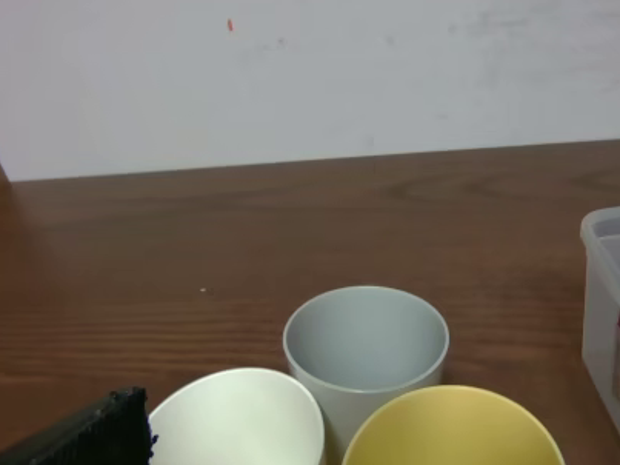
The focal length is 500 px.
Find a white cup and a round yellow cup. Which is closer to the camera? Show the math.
White cup: at (239, 459), depth ~ 23.1 cm
Round yellow cup: at (451, 448), depth ~ 20.7 cm
Comparison: 20.7 < 23.1
Closer to the camera: round yellow cup
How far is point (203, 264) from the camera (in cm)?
45.0
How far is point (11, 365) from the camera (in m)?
0.359
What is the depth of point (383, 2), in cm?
50.8
